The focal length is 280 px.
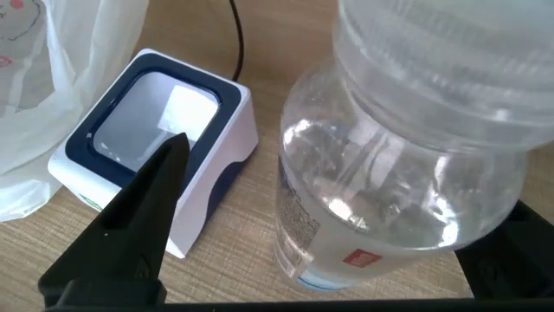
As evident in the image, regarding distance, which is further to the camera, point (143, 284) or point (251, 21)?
point (251, 21)

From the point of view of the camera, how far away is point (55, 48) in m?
0.189

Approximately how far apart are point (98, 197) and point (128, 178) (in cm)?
2.5

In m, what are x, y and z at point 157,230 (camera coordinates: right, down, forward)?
(-0.037, 0.023, 0.089)

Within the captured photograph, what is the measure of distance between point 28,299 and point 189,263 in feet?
0.342

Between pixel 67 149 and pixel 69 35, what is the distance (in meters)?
0.080

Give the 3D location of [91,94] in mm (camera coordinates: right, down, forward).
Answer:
(-135, -45, 205)

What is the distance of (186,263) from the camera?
195 mm

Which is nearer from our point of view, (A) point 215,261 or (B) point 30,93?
(A) point 215,261

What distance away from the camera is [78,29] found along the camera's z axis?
19.6cm

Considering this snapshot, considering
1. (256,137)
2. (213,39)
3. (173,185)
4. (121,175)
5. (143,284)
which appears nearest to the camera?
(143,284)

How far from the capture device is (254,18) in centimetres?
31.2

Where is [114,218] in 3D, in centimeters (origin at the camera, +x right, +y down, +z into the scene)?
(-4.6, 1.8, 8.0)

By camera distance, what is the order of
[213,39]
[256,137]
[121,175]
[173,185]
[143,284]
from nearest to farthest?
[143,284]
[173,185]
[121,175]
[256,137]
[213,39]

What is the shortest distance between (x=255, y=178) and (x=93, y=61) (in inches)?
5.75

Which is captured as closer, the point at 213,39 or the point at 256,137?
the point at 256,137

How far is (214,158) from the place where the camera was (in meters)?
0.172

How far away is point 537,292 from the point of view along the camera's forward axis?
0.220 ft

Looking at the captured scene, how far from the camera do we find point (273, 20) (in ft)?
1.024

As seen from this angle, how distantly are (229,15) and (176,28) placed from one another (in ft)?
0.195

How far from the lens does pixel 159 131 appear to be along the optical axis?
179mm

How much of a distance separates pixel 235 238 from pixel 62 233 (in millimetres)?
125

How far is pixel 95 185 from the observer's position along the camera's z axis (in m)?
0.167
